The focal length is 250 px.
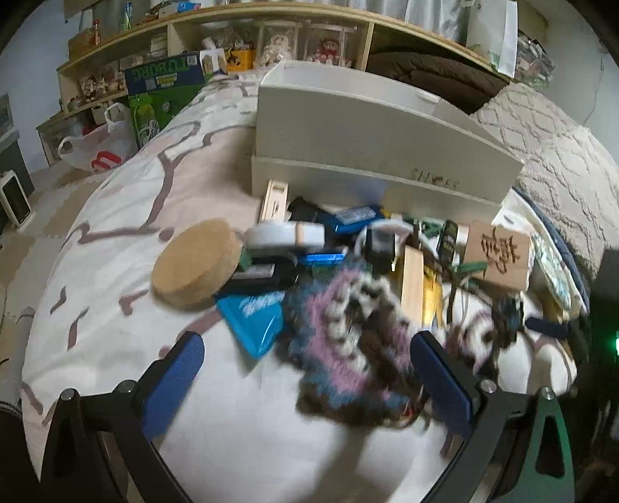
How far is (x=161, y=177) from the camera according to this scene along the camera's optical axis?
23.7 cm

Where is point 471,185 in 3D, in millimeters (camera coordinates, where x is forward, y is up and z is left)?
(226, 76, -181)

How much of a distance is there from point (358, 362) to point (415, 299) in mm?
62

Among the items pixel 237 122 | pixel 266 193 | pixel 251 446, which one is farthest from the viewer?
pixel 237 122

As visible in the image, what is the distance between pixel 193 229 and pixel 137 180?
5.84 inches

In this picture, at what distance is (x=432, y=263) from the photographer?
0.625 feet

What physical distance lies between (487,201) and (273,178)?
25.1cm

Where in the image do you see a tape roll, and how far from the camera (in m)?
[282,234], 0.160 m

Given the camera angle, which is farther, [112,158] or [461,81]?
[112,158]

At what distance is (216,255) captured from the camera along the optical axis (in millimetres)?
140

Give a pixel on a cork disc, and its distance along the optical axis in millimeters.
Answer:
(194, 264), 139 millimeters

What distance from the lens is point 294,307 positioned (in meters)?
0.139

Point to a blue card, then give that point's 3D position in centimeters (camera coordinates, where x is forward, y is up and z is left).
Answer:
[255, 322], at (13.8, -4.1, 3.1)

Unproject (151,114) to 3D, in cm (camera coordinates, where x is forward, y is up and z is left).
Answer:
(55.4, 42.6, 47.6)

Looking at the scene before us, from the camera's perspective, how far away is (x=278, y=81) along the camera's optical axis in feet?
0.997

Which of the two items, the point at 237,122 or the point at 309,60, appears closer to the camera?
the point at 237,122

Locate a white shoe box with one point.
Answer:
(372, 131)

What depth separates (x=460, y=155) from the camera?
0.200 metres

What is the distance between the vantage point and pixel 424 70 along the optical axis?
1.856 ft

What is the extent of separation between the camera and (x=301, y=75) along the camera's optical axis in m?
0.348

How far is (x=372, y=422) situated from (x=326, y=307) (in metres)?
0.077

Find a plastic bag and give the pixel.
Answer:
(99, 144)
